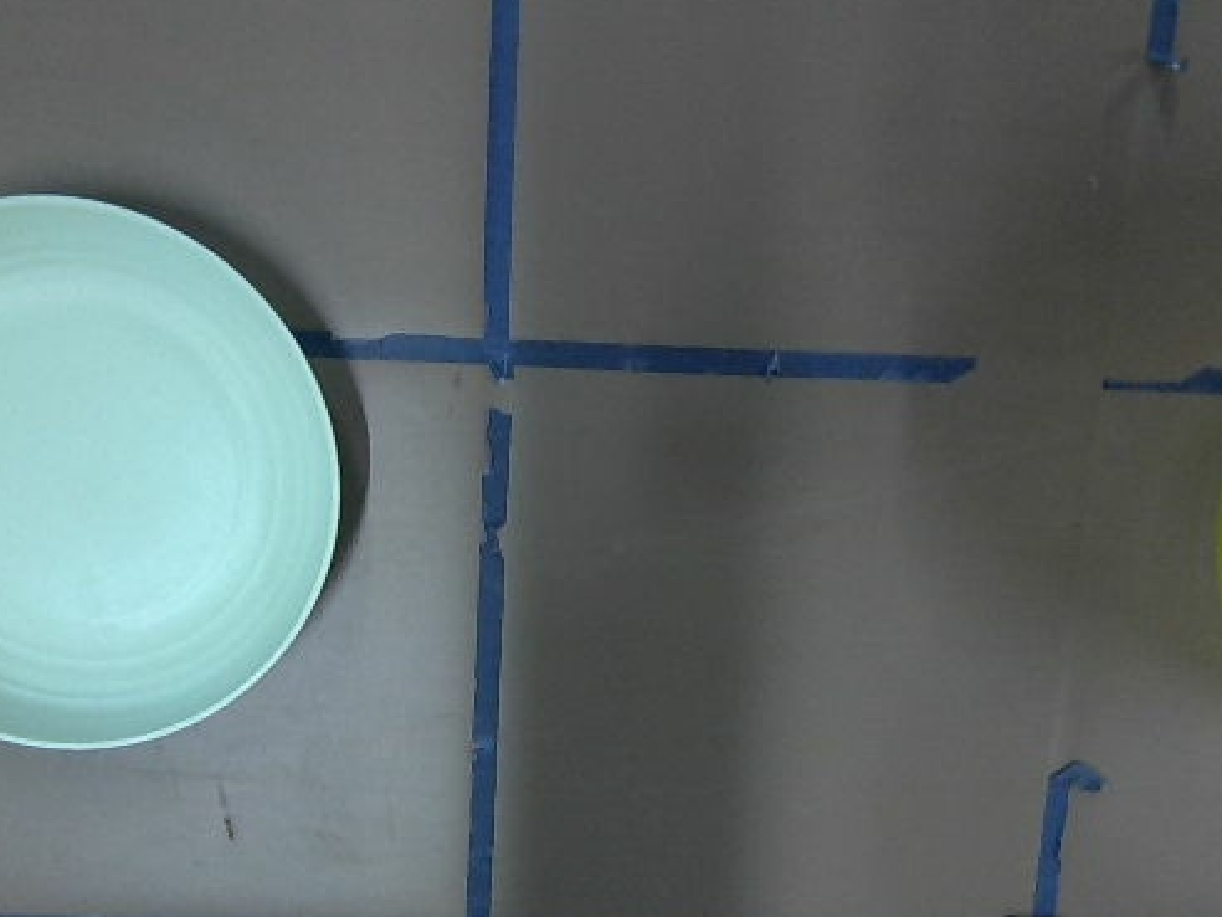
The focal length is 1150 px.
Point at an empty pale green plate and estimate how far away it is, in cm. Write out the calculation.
Location: (60, 470)
Opposite edges: (59, 195), (59, 749)
Size in pixels = 749 - 195 = 554 px
Actual size ≈ 20.3 cm
Depth = focal length × actual size / size in pixels = 1150 × 20.3 / 554 = 42.1 cm
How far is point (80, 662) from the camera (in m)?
0.451
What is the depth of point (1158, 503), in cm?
46.4
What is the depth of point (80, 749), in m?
0.435
